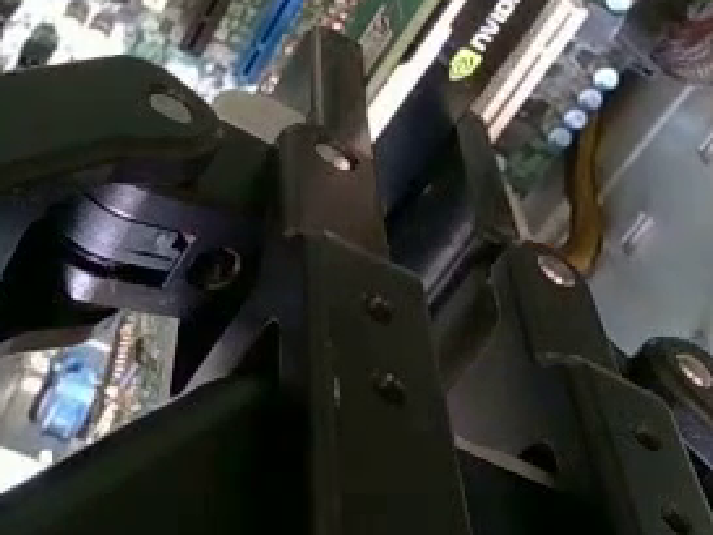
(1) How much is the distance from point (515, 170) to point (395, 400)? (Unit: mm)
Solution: 301 mm
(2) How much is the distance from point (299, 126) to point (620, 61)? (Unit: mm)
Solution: 252 mm
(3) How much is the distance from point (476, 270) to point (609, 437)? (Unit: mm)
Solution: 43 mm
